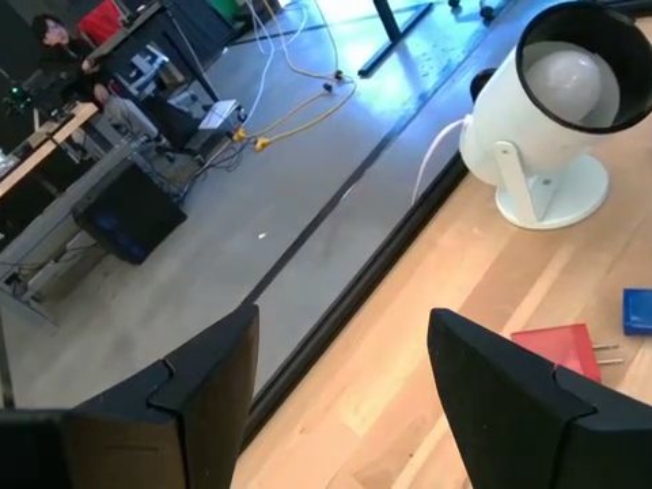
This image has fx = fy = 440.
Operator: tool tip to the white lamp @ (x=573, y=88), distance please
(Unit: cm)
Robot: 34.4 cm.
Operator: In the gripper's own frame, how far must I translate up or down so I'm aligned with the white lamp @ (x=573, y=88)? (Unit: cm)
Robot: Up by 5.7 cm.
